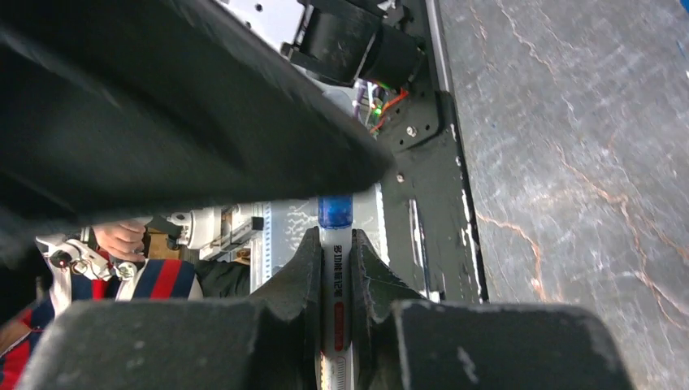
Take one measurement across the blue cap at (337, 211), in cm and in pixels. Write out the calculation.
Actual size ≈ 1.0 cm
Edge pixels: (318, 211), (352, 211)
Size in the image = 352 - 318 = 34 px
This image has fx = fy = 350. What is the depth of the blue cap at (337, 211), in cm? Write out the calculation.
Depth = focal length * actual size / size in the image = 350 * 1.0 / 34 = 10.3 cm
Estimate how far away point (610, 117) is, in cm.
23.7
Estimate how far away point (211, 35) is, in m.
0.070
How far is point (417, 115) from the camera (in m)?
0.381
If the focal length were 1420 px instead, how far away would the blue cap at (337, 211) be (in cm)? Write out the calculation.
Depth = focal length * actual size / size in the image = 1420 * 1.0 / 34 = 41.8 cm
